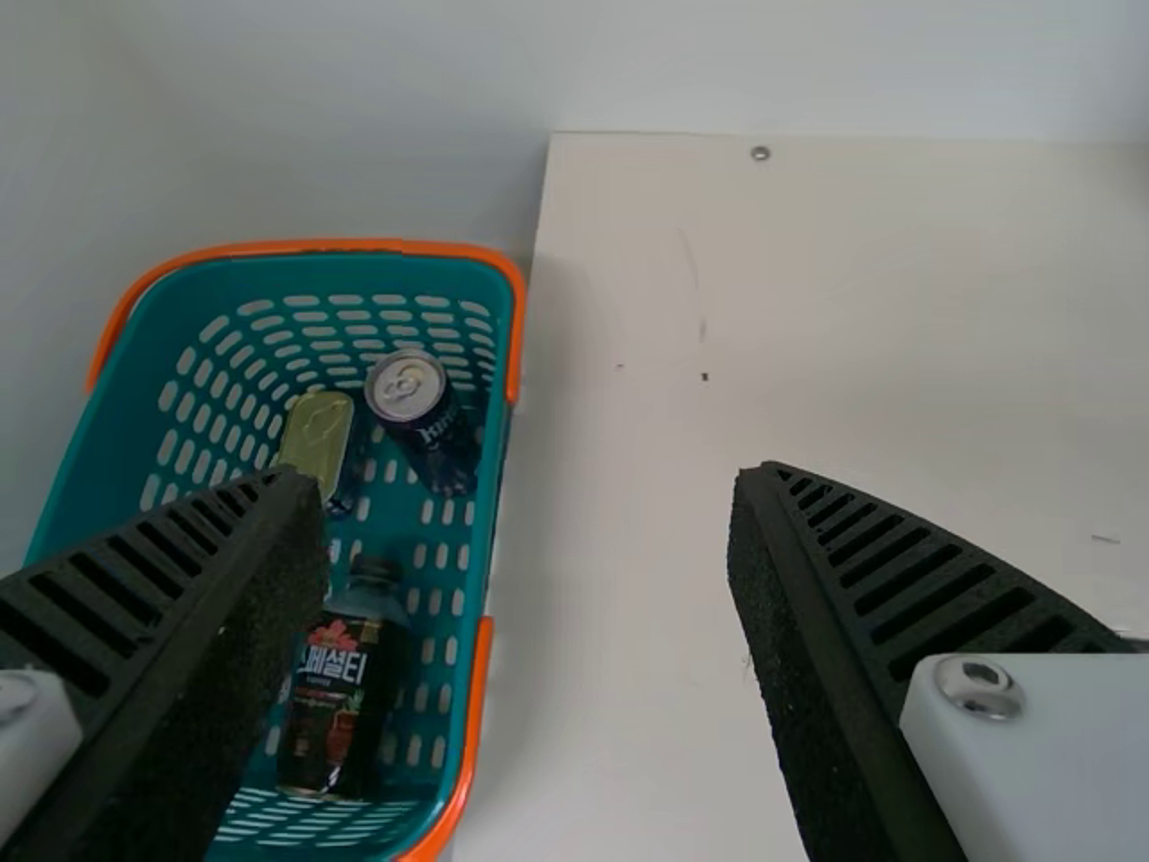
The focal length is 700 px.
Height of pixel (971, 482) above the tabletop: 0 cm
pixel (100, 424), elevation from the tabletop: 6 cm
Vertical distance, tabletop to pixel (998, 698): 35 cm
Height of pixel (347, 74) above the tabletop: 6 cm
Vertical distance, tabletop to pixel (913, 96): 4 cm
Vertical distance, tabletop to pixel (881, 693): 34 cm
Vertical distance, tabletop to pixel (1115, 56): 7 cm
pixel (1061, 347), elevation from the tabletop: 0 cm
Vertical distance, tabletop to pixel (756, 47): 8 cm
